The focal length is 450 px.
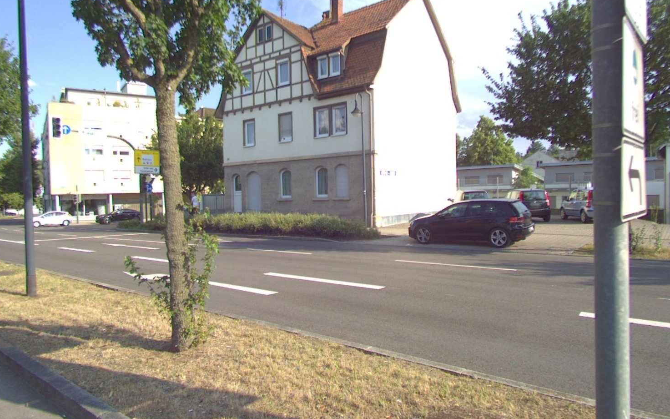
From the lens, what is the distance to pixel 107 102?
53677 mm

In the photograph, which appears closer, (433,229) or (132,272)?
(132,272)

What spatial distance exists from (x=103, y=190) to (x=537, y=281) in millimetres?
52865

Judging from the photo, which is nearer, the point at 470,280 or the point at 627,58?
the point at 627,58

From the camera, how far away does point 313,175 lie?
919 inches

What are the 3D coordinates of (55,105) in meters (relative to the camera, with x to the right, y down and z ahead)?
(-31.43, -11.32, 49.86)

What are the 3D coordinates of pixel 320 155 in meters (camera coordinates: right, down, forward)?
(-0.72, -2.66, 22.95)

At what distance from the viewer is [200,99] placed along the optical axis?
464 centimetres

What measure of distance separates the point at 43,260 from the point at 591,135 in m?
16.5

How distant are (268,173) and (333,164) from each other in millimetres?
4556

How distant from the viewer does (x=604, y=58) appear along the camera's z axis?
79.5 inches

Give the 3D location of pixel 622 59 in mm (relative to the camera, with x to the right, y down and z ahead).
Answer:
(1221, -621, 1958)

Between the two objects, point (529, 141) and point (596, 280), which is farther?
point (529, 141)

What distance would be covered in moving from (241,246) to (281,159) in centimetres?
815

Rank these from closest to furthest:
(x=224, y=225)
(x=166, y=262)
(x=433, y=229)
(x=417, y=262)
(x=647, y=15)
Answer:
(x=647, y=15), (x=417, y=262), (x=166, y=262), (x=433, y=229), (x=224, y=225)

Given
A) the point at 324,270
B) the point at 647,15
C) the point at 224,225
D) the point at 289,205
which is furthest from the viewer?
the point at 289,205

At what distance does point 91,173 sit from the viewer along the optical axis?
51.0m

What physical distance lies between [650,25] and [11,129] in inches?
532

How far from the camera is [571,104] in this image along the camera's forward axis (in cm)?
1280

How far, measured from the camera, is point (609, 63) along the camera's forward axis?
200 cm

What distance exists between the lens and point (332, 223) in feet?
61.4

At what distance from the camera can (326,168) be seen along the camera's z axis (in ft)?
74.5

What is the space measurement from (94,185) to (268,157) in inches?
1387
